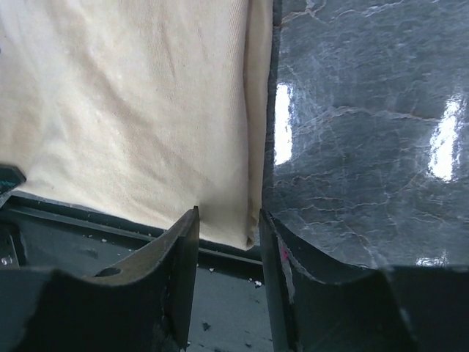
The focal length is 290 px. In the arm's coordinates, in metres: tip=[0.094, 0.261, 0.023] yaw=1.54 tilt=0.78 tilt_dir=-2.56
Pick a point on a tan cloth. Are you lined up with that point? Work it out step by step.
Tan cloth: pixel (133, 99)
Going straight down, the gripper lands at: (229, 216)
Error right in the picture: about -0.058 m
Error up in the picture: about 0.060 m
Picture right, in the arm's axes = (cos(yaw), sin(yaw)) = (cos(1.54), sin(1.54)) = (0.031, 1.000)
Picture up, in the arm's axes = (-sin(yaw), cos(yaw)) = (-1.000, 0.031)
Move = error right * picture right + error up * picture up = -0.058 * (0.031, 1.000) + 0.060 * (-1.000, 0.031) = (-0.062, -0.056) m
New position = tip + move = (0.094, 0.261) + (-0.062, -0.056) = (0.032, 0.205) m
Length of the move = sqrt((-0.062)^2 + (-0.056)^2) = 0.084 m
Lined up (within 0.02 m)? 0.084 >= 0.02, so no
